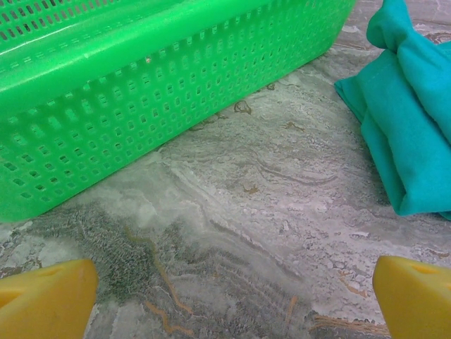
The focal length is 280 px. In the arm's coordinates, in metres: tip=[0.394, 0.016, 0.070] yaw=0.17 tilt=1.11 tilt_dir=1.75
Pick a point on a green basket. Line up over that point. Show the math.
Green basket: pixel (141, 92)
Spot straight below the gripper: (236, 308)
Offset right in the picture ≈ -0.042 m
Offset up in the picture ≈ 0.079 m
Picture right, in the arm's axes = (cos(yaw), sin(yaw)) = (cos(0.17), sin(0.17)) = (0.986, 0.169)
Picture up, in the arm's axes = (-sin(yaw), cos(yaw)) = (-0.169, 0.986)
Move = offset right · picture right + offset up · picture up = -0.042 · (0.986, 0.169) + 0.079 · (-0.169, 0.986) = (-0.055, 0.071) m
Target = tip + move = (0.394, 0.016) + (-0.055, 0.071) = (0.339, 0.087) m
Length of the move = √((-0.055)² + 0.071²) = 0.090 m
Lined up before moving (within 0.02 m)? 0.090 ≥ 0.02, so no
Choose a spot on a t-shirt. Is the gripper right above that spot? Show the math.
T-shirt: pixel (416, 120)
Spot straight below the gripper: (236, 308)
Offset right in the picture ≈ 0.094 m
Offset up in the picture ≈ 0.076 m
Picture right, in the arm's axes = (cos(yaw), sin(yaw)) = (cos(0.17), sin(0.17)) = (0.986, 0.169)
Picture up, in the arm's axes = (-sin(yaw), cos(yaw)) = (-0.169, 0.986)
Move = offset right · picture right + offset up · picture up = 0.094 · (0.986, 0.169) + 0.076 · (-0.169, 0.986) = (0.080, 0.091) m
Target = tip + move = (0.394, 0.016) + (0.080, 0.091) = (0.474, 0.107) m
Length of the move = √(0.080² + 0.091²) = 0.121 m
Lined up (within 0.02 m)? 0.121 ≥ 0.02, so no
